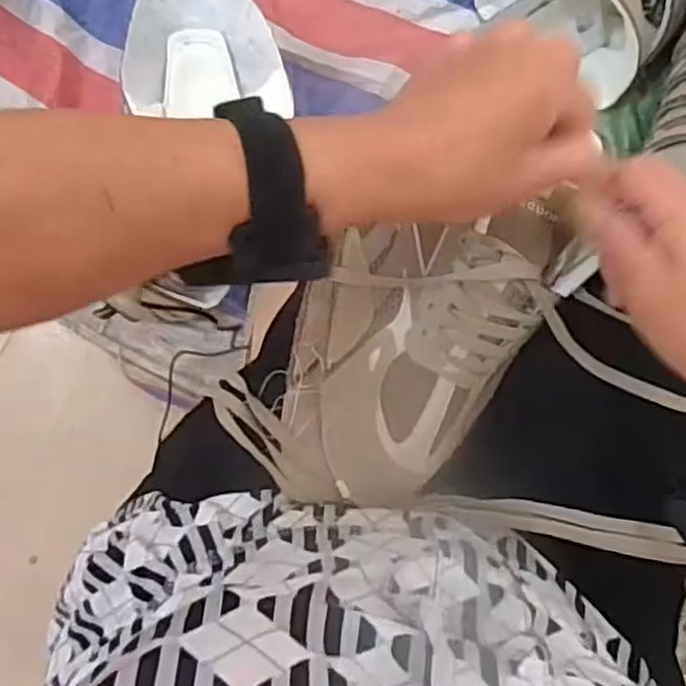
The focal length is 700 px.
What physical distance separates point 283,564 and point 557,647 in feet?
0.408

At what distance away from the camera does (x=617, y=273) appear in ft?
1.086

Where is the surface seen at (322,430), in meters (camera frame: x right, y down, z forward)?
(-0.012, 0.043, 0.389)

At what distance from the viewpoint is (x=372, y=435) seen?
1.253ft

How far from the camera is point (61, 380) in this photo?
0.844 meters

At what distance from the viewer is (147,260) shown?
0.782 ft

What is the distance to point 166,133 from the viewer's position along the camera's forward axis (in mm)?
225

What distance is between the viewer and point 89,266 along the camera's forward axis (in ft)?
0.751

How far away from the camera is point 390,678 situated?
26.6cm

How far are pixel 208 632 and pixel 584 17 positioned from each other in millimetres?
783

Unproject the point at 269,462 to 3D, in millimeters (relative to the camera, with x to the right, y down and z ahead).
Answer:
(-43, 64, 417)

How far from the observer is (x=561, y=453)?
611mm

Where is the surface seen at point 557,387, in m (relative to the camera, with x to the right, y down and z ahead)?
(0.184, 0.032, 0.609)

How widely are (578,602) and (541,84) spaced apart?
0.911 ft

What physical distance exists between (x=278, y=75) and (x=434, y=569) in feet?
1.782

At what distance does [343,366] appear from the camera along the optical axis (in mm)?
388
